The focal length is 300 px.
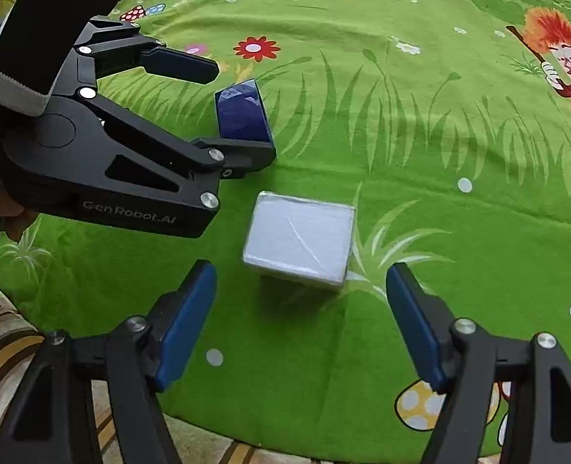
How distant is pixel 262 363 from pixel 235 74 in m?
0.199

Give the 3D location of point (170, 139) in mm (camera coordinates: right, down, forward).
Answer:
(-46, -35, 109)

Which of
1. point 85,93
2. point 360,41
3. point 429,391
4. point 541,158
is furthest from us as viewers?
point 360,41

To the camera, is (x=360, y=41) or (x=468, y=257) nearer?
(x=468, y=257)

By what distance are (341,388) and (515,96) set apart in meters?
0.246

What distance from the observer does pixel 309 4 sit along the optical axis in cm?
22.7

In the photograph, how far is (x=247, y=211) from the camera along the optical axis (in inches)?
6.82

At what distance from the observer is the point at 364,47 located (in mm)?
200

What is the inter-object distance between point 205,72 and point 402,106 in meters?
0.137

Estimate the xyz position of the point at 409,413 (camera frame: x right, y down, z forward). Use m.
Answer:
(0.063, 0.100, 0.131)

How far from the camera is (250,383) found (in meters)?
0.147

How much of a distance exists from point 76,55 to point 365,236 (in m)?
0.175

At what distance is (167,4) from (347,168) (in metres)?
0.296

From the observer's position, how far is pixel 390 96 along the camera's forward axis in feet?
0.603

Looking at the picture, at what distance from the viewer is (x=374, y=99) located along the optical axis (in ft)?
0.602

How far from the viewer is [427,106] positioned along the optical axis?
7.07 inches

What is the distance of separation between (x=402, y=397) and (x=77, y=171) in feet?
0.568

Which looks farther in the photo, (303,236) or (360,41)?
(360,41)

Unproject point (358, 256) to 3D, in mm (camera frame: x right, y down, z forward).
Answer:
(38, 14, 158)

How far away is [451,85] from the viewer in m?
0.182

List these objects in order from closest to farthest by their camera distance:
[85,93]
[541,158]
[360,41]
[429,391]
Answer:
1. [85,93]
2. [429,391]
3. [541,158]
4. [360,41]

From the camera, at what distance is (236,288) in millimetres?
162
